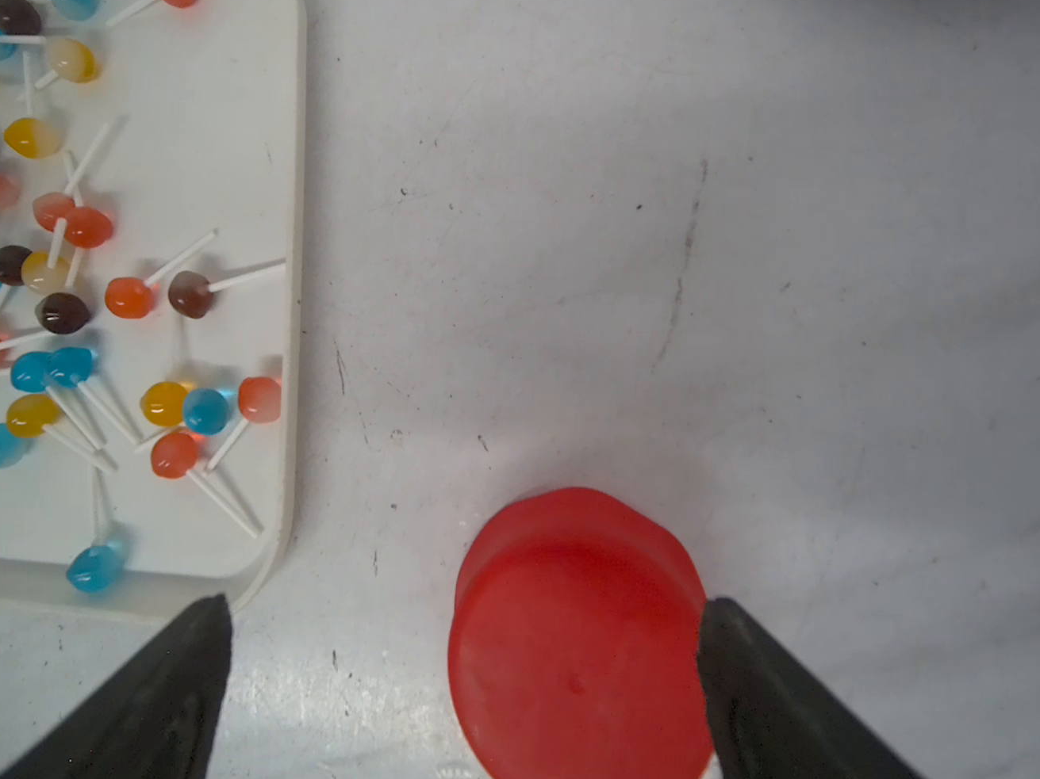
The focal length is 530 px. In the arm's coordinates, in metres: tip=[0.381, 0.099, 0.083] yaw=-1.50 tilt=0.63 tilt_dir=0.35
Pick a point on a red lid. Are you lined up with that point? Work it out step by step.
Red lid: pixel (581, 596)
Going straight down, the gripper lands at: (495, 567)
Gap right in the picture ≈ 0.021 m
Gap up in the picture ≈ -0.004 m
Picture right, in the arm's axes = (cos(yaw), sin(yaw)) = (cos(-1.50), sin(-1.50)) = (0.071, -0.997)
Picture up, in the arm's axes = (-sin(yaw), cos(yaw)) = (0.997, 0.071)
Move = gap right × picture right + gap up × picture up = 0.021 × (0.071, -0.997) + (-0.004) × (0.997, 0.071) = (-0.002, -0.021) m
New position = tip + move = (0.381, 0.099) + (-0.002, -0.021) = (0.379, 0.078) m
Length of the move = √((-0.002)² + (-0.021)²) = 0.021 m
Lined up (within 0.02 m)? 0.021 ≥ 0.02, so no
